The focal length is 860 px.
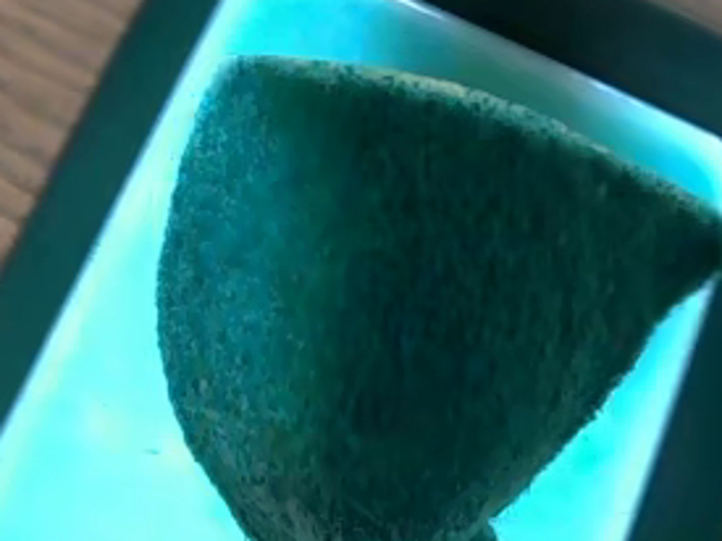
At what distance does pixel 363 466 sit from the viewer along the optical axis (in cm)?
8.4

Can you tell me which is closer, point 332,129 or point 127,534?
point 332,129

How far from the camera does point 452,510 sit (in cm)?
8.5

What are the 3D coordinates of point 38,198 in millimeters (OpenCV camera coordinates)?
(-85, -19, 226)

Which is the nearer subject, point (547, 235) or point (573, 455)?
point (547, 235)

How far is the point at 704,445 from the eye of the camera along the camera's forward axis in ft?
0.777

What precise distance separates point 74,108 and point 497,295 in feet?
0.650

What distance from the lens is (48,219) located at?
0.228m

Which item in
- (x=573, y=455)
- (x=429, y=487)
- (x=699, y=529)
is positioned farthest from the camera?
(x=573, y=455)

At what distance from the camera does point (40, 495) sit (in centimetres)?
22.5

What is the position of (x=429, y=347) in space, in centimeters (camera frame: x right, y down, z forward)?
(0.7, 0.8, 8.6)

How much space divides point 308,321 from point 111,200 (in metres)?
0.170

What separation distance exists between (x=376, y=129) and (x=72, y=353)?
0.169m

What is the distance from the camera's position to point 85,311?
0.237 metres

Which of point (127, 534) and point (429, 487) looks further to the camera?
point (127, 534)

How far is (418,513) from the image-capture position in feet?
0.275

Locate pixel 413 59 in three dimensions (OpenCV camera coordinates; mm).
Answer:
(16, -64, 264)

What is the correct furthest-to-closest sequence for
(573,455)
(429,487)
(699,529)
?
(573,455)
(699,529)
(429,487)

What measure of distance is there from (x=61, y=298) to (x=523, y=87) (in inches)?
5.93

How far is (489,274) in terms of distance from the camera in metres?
0.088

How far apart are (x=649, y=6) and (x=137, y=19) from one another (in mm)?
141

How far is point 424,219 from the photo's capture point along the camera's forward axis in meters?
0.088

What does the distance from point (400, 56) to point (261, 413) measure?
0.631ft
